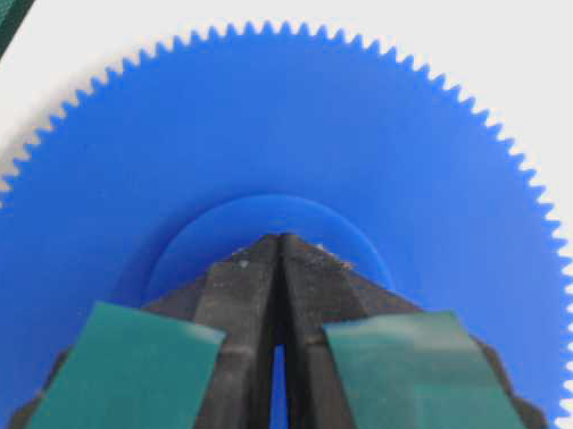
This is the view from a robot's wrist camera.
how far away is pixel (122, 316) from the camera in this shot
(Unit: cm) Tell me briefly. 8.8 cm.
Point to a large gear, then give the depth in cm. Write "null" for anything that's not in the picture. (281, 157), 14.1 cm
